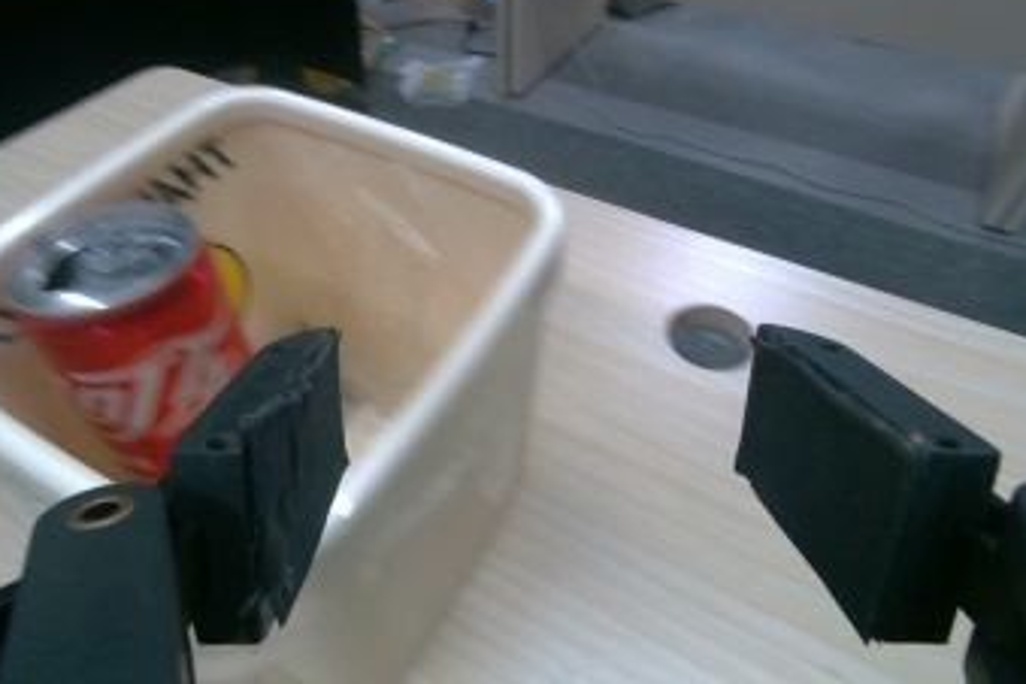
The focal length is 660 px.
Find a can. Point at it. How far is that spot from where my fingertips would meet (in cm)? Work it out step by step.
Where the fingertips would meet: pixel (535, 359), depth ≈ 11.2 cm
Can: pixel (122, 307), depth ≈ 17.7 cm
Ahead = object depth - fingertip depth = 17.7 - 11.2 = 6.5 cm
Right of the fingertips ≈ -10.6 cm
Down from the fingertips ≈ -1.0 cm
Straight-line distance = √(ahead² + right² + down²) = √(6.5² + (-10.6)² + (-1.0)²) = 12.5 cm
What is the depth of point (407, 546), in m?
0.19
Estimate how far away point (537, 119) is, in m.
1.72
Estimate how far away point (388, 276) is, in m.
0.29
